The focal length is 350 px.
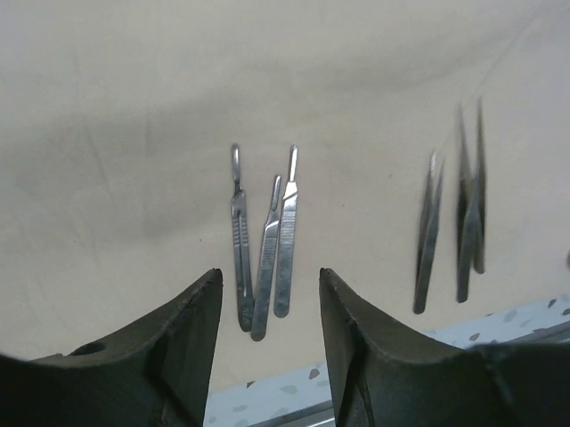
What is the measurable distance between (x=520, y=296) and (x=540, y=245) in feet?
0.163

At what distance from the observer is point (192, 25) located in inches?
7.35

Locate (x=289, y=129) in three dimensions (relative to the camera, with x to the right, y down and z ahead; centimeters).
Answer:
(-0.1, -5.4, 21.5)

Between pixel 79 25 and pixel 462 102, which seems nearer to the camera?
pixel 79 25

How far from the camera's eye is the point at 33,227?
0.205 metres

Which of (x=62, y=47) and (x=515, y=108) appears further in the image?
(x=515, y=108)

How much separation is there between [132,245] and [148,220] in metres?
0.021

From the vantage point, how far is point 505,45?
8.81 inches

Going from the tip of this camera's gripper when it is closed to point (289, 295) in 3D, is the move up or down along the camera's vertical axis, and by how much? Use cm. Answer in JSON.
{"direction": "down", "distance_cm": 3.4}

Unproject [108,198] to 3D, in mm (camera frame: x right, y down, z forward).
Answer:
(-110, -11, 208)

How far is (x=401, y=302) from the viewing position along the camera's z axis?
0.278 meters

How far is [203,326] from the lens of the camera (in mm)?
110

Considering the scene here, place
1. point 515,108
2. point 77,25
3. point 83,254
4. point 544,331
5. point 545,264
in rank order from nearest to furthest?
point 77,25, point 83,254, point 515,108, point 545,264, point 544,331

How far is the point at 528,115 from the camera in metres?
0.245

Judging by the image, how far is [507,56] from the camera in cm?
22.6

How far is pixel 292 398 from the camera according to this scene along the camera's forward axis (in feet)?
0.960

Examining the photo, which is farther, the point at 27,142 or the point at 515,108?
the point at 515,108

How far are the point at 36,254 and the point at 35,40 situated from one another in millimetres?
122

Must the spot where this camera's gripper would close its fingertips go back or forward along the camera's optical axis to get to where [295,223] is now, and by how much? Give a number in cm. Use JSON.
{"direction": "forward", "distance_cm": 8.9}

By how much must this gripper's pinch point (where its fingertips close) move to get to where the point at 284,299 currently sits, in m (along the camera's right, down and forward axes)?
(0.004, 0.037, 0.108)

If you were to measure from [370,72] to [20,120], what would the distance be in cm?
20.1

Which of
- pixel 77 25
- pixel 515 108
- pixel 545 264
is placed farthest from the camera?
pixel 545 264

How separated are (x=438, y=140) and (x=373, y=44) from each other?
7.8cm

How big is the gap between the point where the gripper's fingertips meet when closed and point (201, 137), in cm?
10.3

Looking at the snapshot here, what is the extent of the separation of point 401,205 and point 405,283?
66 millimetres

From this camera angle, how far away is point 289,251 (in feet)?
0.800

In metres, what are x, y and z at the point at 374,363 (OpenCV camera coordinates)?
(0.015, 0.026, 0.061)
